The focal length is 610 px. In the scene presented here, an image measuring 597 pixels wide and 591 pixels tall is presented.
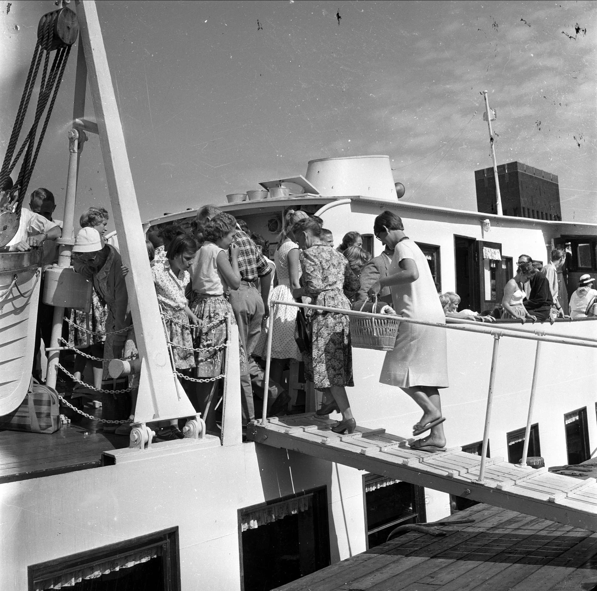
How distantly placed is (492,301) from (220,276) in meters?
6.74

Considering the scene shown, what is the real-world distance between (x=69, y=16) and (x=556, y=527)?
603cm

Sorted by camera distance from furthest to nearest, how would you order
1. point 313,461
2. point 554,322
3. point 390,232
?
1. point 554,322
2. point 313,461
3. point 390,232

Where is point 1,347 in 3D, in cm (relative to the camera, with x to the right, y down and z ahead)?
(-184, 32, 378)

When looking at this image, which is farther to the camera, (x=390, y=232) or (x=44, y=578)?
(x=390, y=232)

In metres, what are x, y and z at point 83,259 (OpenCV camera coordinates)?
(-1.70, -0.29, 4.81)

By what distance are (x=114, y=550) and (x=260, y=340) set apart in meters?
2.35

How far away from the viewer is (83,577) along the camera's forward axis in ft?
11.8

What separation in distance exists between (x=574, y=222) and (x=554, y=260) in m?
1.96

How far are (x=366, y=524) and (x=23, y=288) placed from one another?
360 cm

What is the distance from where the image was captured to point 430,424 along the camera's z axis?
166 inches

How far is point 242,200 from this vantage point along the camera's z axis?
8570mm

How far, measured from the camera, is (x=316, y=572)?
4.41 meters

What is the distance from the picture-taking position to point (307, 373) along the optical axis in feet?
16.3

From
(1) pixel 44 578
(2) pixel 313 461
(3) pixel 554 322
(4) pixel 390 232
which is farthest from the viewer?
(3) pixel 554 322

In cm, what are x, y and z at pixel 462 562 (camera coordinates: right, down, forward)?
(118, 193, 440)

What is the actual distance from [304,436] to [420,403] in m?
0.96

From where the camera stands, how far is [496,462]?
4.35m

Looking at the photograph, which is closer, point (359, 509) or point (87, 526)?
point (87, 526)

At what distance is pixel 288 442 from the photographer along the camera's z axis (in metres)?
4.68

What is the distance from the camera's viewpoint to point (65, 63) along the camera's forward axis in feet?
13.9

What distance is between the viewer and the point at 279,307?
17.8 feet
